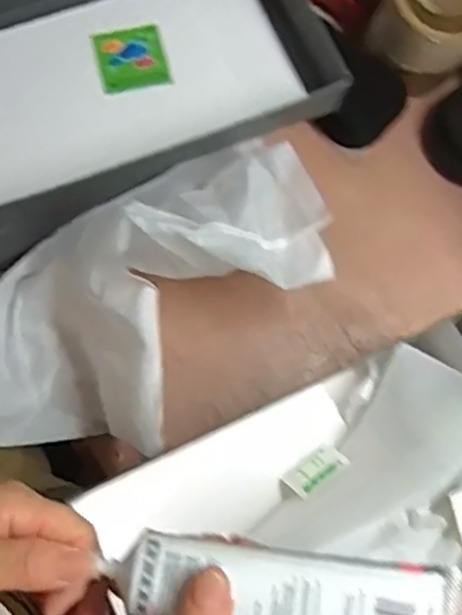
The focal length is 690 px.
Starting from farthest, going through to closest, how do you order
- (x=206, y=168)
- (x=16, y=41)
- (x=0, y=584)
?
(x=206, y=168), (x=16, y=41), (x=0, y=584)

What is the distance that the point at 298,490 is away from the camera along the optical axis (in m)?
0.51

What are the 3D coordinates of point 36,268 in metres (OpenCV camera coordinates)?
(-0.145, -0.029, 0.505)

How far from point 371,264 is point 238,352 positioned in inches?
5.71

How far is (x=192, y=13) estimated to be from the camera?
1.719ft

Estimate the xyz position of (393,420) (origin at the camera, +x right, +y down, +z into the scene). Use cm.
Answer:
(11.5, 8.2, 50.5)

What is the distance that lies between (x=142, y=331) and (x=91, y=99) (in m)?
0.18

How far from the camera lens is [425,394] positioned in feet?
1.65

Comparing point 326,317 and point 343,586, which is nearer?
point 343,586

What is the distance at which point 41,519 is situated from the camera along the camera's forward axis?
30.9cm

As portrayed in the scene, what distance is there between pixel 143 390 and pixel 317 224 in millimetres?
174

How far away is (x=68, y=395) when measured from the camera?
0.52 metres

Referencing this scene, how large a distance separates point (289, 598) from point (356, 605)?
0.03m

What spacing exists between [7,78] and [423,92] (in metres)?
0.36

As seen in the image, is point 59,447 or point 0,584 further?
point 59,447

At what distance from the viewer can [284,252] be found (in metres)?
0.50

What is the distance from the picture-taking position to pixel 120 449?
531 mm

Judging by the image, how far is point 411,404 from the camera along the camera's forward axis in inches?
19.84

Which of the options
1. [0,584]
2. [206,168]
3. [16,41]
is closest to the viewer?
[0,584]

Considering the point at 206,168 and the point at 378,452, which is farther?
the point at 206,168

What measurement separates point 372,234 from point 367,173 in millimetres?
57

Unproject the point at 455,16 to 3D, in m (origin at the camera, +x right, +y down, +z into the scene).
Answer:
(0.183, -0.239, 0.592)

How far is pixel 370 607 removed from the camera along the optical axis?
0.30m
